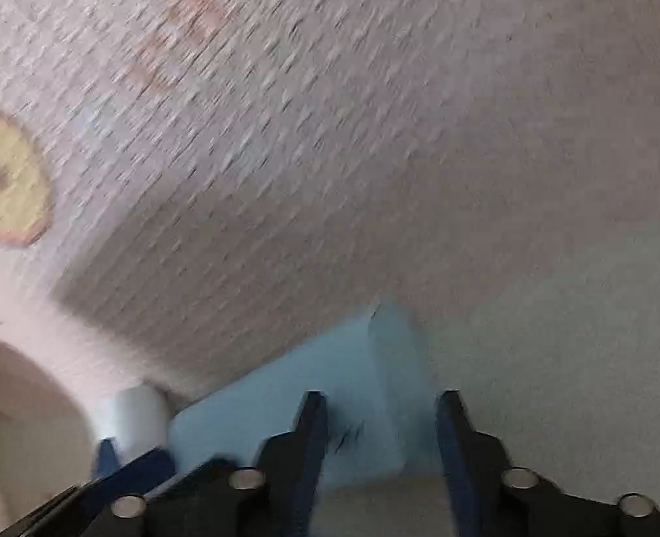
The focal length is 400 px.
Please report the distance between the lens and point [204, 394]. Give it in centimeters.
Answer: about 18.8 cm
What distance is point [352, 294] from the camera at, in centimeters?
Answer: about 14.7 cm
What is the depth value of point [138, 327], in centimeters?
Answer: about 16.6 cm
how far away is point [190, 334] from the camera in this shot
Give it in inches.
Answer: about 6.5 in
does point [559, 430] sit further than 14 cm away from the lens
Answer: nope
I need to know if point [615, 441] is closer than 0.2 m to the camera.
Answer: yep
